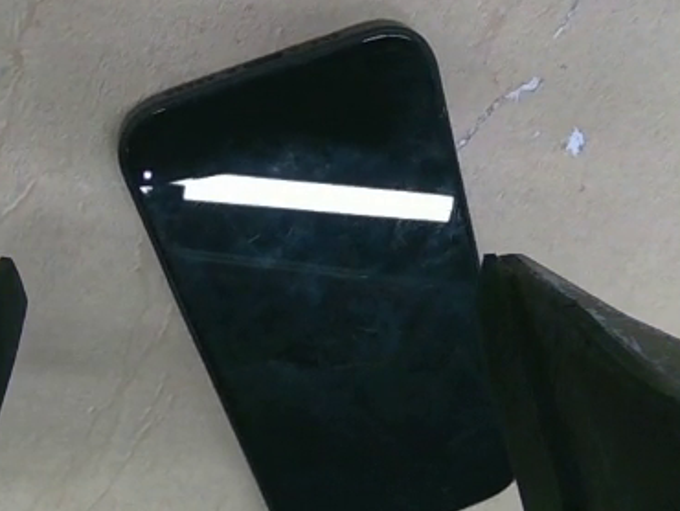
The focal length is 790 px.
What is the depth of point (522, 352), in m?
0.14
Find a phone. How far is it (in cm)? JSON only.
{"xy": [289, 164], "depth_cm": 17.3}
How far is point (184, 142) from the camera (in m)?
0.17
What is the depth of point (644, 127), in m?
0.20
